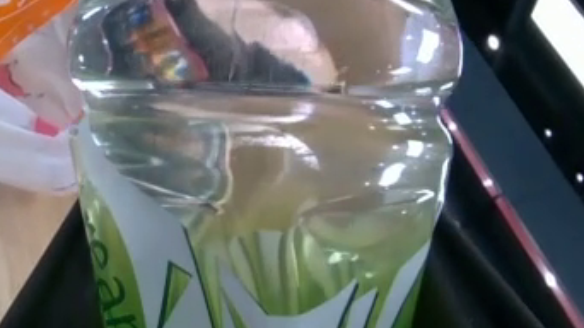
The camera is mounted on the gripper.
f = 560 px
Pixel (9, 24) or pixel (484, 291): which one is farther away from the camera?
pixel (9, 24)
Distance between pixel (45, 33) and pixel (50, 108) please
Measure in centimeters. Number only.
5.8
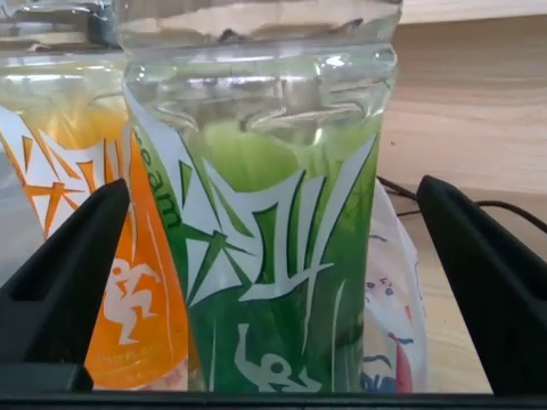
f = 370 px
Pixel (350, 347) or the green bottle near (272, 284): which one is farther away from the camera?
pixel (350, 347)
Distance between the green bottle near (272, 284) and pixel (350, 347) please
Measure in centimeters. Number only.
4.0
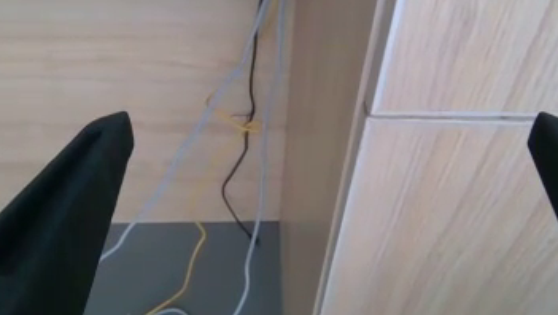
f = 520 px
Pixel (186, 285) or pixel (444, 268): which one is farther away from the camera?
pixel (186, 285)
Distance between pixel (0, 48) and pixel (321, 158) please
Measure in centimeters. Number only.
63.6
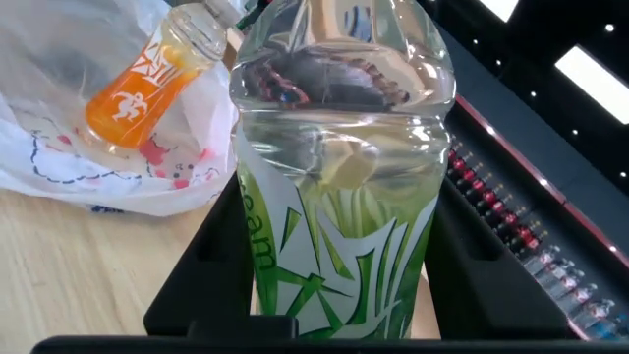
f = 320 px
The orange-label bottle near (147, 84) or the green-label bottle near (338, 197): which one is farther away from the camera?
orange-label bottle
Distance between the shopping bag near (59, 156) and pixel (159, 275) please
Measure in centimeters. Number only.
13.2
